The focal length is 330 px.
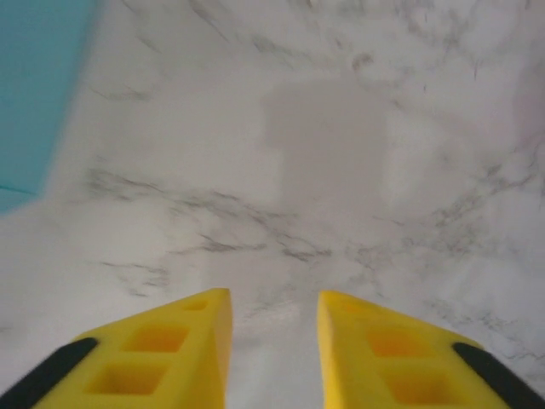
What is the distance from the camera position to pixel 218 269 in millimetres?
162

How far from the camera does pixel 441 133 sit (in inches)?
8.28

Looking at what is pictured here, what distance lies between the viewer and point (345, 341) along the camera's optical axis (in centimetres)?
6.4

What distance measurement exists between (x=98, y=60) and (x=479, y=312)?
0.286 metres

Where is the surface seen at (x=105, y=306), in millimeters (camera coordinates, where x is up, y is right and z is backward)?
(-45, -72, -144)

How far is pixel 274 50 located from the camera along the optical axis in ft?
0.530

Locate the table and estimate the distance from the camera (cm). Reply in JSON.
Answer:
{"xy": [358, 154], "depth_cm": 18.7}

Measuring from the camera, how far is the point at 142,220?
14.6 centimetres

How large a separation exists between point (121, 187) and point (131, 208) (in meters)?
0.010

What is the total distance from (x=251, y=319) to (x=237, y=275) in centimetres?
2.6

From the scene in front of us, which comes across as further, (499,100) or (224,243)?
(499,100)

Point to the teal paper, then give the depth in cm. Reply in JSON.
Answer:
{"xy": [34, 86], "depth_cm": 12.6}

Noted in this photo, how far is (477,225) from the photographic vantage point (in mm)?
233

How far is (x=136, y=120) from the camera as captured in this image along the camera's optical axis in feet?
0.462

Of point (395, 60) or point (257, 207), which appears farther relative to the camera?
point (395, 60)

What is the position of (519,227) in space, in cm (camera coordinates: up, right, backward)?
(-1.9, 19.0, -25.3)

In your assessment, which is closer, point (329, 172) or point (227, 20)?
point (227, 20)

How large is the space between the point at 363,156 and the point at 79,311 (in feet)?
0.522

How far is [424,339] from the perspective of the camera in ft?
0.210
